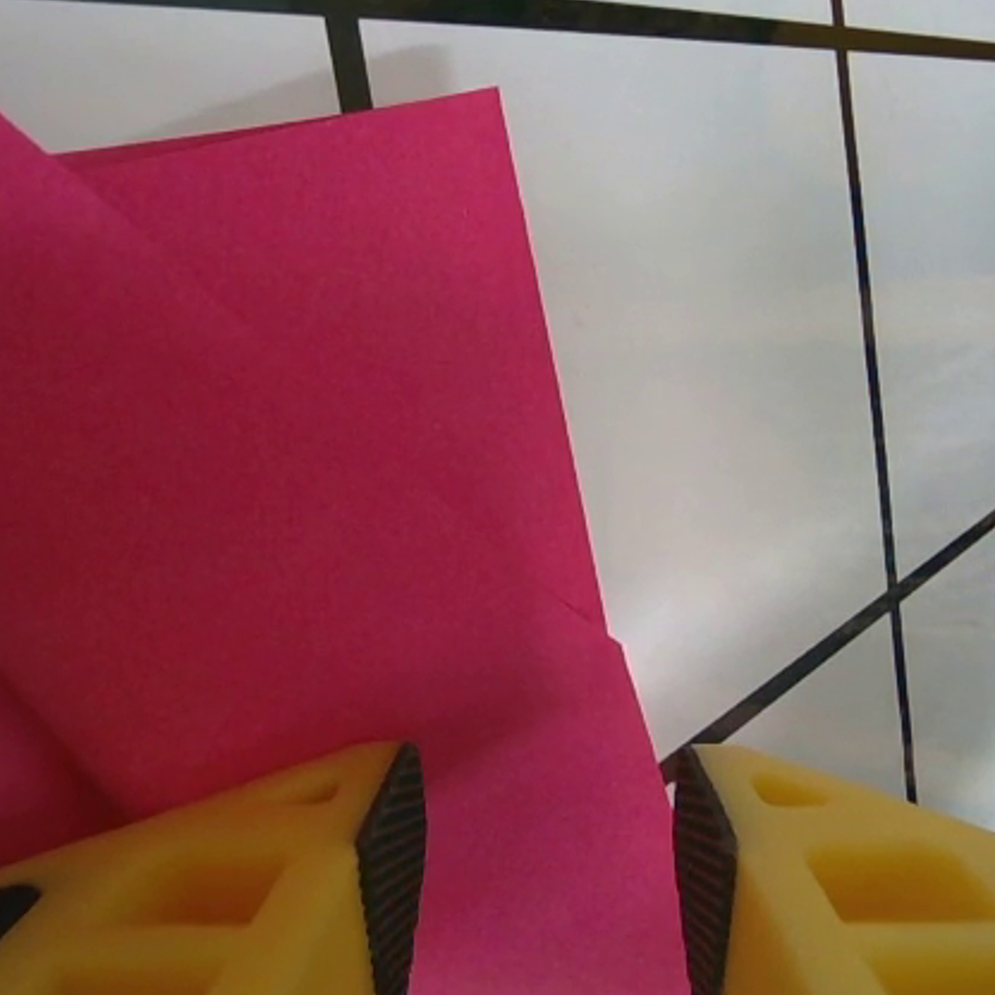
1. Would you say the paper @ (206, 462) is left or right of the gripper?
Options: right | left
left
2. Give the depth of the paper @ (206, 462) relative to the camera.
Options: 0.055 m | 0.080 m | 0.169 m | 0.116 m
0.080 m
